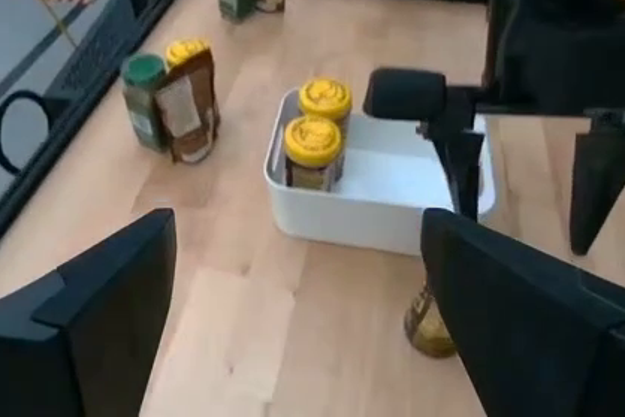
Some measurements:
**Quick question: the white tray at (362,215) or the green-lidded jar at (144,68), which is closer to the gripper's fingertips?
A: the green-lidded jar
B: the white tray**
B

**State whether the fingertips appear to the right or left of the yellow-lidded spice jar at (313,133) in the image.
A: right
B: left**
B

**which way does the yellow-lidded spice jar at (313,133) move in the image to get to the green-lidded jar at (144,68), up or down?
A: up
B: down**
A

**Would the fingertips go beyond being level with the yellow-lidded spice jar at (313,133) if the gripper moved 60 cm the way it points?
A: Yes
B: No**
A

